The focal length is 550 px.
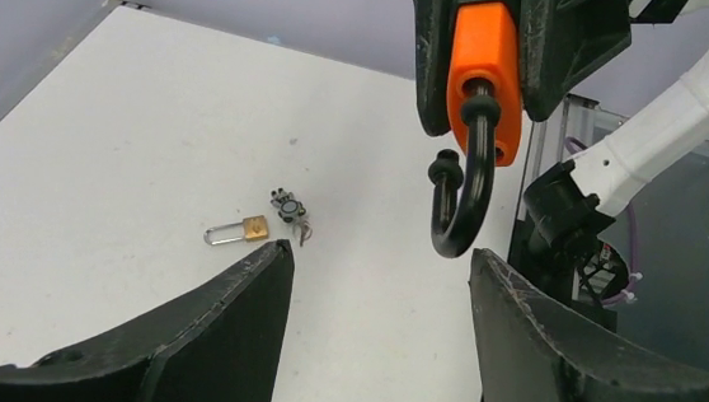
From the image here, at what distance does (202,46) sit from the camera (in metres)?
0.886

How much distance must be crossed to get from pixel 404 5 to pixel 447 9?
2.245 feet

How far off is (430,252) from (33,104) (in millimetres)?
590

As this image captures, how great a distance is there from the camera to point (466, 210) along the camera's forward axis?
0.439ft

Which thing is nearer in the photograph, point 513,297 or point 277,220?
point 513,297

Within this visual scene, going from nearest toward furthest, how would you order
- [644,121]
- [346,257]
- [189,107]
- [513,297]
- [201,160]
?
[513,297] < [644,121] < [346,257] < [201,160] < [189,107]

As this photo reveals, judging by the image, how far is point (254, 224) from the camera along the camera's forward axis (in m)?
0.680

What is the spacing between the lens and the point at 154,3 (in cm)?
99.1

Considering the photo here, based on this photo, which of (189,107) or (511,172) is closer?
(511,172)

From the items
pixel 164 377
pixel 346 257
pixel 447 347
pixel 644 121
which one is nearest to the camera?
pixel 164 377

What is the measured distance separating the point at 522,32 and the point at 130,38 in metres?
0.863

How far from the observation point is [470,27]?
0.152 metres

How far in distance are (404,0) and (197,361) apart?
0.804 m

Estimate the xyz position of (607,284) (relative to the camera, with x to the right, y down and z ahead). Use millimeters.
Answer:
(312, 102, 654)

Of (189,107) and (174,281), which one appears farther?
(189,107)

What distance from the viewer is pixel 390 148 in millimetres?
775

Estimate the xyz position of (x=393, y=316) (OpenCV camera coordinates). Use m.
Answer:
(0.045, 0.131, 0.628)

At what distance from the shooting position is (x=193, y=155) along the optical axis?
754 mm

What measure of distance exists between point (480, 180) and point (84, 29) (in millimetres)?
947

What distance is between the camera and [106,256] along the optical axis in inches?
26.02

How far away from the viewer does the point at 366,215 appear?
70.6 centimetres

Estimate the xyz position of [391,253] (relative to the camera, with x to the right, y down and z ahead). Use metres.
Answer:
(0.047, 0.064, 0.675)

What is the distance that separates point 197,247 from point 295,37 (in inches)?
17.23
